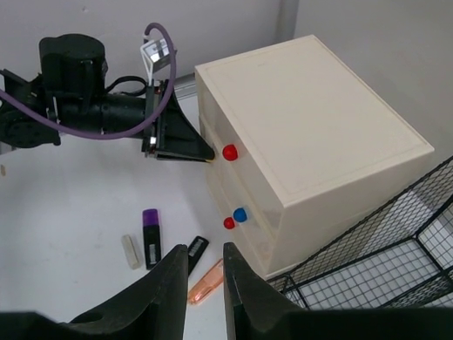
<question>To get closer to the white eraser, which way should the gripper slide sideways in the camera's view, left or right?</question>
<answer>left</answer>
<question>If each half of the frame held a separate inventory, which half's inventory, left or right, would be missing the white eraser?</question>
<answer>right</answer>
